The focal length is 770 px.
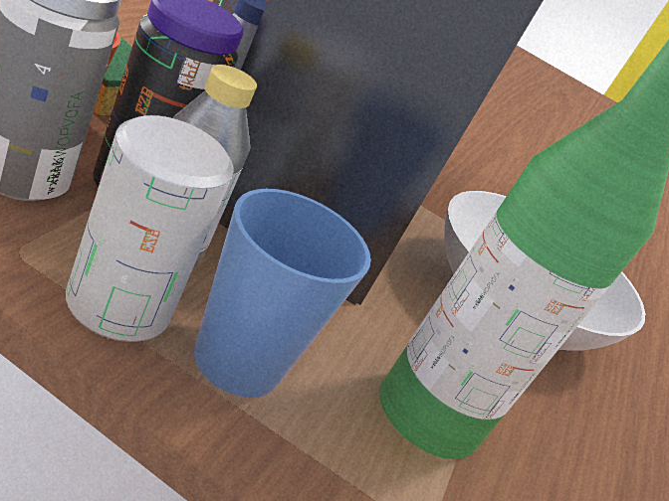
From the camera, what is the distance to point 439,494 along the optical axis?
1.527 ft

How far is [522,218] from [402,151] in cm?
12.9

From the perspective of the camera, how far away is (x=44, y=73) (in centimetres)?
45.6

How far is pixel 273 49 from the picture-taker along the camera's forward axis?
523 millimetres

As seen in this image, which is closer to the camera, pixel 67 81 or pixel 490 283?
pixel 490 283

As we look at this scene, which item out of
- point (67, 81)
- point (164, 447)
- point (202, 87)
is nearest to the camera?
point (164, 447)

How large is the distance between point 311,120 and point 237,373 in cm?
19.1

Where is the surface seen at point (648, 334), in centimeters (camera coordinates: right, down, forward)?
(30.9, 8.3, 77.0)

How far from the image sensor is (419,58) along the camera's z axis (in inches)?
19.53

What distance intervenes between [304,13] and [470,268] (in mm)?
203

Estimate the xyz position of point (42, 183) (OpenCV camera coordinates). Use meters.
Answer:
(-0.196, -0.045, 0.505)

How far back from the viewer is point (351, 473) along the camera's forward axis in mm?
447

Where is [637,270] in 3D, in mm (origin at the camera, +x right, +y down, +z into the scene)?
(345, 23, 891)

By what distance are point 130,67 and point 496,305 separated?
28.5cm

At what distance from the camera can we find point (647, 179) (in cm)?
39.7

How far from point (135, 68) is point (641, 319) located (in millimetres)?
445

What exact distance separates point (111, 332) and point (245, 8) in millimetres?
286

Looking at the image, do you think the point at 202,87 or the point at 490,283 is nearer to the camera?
the point at 490,283

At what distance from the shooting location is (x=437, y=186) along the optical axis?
2.750 feet

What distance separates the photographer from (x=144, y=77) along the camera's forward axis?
1.642ft

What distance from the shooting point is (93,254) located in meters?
0.42

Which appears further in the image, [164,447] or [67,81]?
[67,81]

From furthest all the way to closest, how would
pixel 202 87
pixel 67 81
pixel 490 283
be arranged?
pixel 202 87 > pixel 67 81 > pixel 490 283
